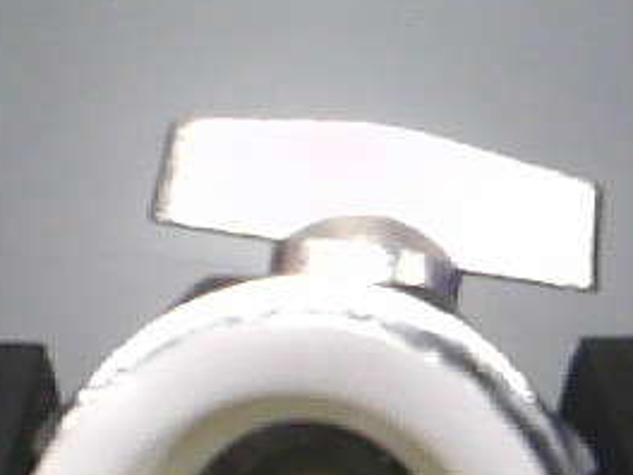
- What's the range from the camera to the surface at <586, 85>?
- approx. 1.450m
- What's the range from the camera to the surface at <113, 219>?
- approx. 1.353m
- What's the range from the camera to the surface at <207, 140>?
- approx. 0.203m
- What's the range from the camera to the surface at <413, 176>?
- approx. 0.203m
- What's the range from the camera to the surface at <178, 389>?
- approx. 0.102m
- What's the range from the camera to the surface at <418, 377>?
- approx. 0.101m
